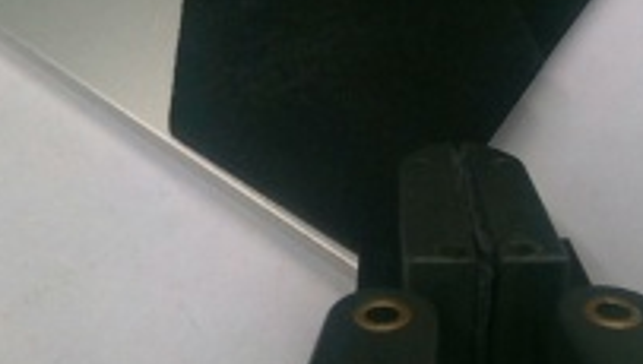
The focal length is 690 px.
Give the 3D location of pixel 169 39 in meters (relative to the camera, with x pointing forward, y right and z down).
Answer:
(0.141, -0.030, -0.029)

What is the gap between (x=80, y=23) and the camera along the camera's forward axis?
146mm

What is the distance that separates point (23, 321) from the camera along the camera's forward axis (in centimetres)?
11.9

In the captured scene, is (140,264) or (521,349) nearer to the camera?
(521,349)

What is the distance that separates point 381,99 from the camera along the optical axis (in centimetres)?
11.0

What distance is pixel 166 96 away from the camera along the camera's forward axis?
0.134m

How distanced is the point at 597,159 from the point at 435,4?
4.1 centimetres

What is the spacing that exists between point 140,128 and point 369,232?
2.27 inches

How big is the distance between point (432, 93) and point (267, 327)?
4.6 cm

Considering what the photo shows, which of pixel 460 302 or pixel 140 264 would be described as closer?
pixel 460 302

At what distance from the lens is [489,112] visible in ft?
0.366

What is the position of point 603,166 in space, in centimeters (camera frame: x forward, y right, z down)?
(11.6, 4.9, -0.3)

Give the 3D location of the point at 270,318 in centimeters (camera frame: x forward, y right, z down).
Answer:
(11.2, -0.8, 2.2)

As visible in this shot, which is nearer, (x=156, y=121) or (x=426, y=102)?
(x=426, y=102)

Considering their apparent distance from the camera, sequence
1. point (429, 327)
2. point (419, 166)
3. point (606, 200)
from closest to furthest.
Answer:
1. point (429, 327)
2. point (419, 166)
3. point (606, 200)

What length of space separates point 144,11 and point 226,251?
0.058 metres

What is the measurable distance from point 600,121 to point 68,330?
0.319 ft

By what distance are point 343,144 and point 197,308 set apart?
0.120ft

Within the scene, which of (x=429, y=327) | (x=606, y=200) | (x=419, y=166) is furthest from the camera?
(x=606, y=200)

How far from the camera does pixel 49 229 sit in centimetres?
12.6

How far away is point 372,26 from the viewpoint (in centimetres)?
12.3

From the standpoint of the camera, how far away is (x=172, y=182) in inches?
4.99

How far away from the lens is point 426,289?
0.075 meters
